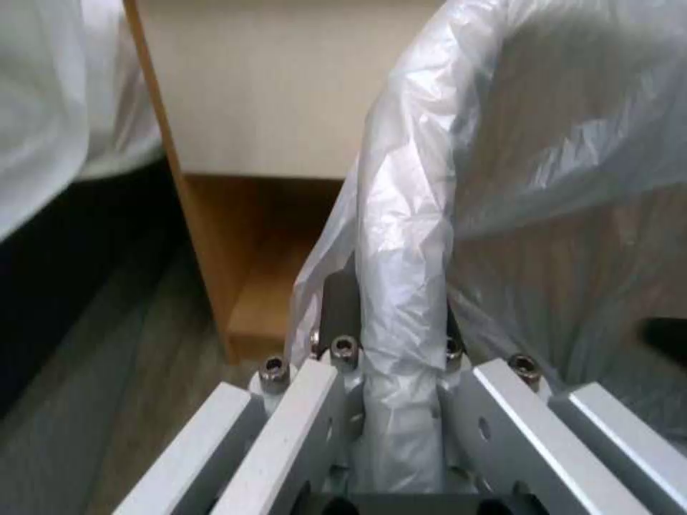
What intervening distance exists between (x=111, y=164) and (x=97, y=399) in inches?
10.53

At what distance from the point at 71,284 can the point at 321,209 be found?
1.382 ft

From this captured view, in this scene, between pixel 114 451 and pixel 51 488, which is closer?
pixel 51 488

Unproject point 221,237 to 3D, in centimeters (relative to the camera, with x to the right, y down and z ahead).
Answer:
(-18.1, -2.1, 51.5)

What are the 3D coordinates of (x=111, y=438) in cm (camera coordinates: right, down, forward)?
(-34.6, 20.4, 51.5)

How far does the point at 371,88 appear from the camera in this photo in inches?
12.85

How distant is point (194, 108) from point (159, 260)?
387mm

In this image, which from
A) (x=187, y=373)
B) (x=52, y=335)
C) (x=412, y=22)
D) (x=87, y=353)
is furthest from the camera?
(x=187, y=373)

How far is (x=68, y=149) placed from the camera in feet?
0.853

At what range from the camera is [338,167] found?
0.373 meters

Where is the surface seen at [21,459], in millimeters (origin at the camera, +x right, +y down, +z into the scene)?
(-347, 165, 373)

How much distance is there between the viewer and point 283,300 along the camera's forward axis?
0.568 meters

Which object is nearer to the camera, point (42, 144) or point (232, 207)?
point (42, 144)

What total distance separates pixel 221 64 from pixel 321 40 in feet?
0.333

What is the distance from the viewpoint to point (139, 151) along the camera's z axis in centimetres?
41.7

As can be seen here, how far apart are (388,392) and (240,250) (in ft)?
1.691

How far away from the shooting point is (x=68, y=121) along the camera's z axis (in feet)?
0.828

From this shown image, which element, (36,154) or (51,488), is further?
(51,488)

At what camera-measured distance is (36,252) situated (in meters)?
0.354

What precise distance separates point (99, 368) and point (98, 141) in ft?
0.874

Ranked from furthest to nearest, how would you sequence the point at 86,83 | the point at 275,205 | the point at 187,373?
the point at 275,205 > the point at 187,373 > the point at 86,83

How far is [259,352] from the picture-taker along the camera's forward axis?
1.841ft

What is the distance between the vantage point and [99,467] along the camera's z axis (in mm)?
489
